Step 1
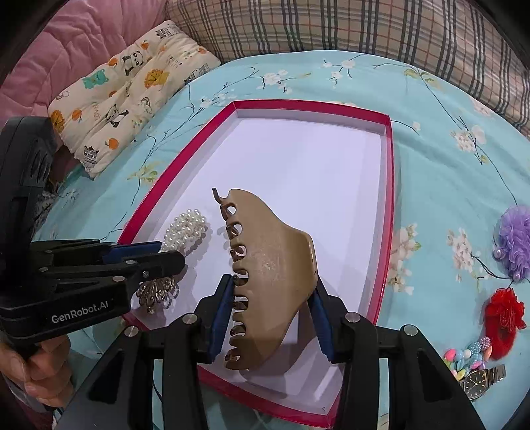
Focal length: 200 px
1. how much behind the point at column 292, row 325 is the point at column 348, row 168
6 centimeters
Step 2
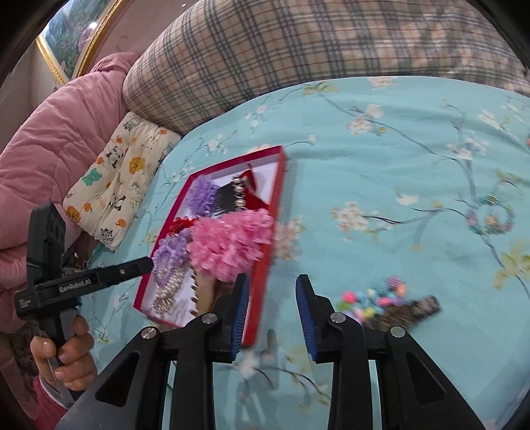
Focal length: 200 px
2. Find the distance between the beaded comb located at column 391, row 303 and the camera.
15 centimeters
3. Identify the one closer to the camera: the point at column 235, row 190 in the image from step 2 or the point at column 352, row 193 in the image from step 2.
The point at column 352, row 193 in the image from step 2
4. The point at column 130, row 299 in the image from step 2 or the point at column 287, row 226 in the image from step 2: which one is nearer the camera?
The point at column 287, row 226 in the image from step 2
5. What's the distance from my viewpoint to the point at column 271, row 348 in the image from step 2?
17 centimeters
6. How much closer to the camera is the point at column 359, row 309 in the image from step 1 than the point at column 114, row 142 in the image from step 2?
37 centimeters
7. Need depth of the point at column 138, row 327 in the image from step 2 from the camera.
25 centimeters
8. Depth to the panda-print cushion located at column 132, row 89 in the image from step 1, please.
32 centimeters
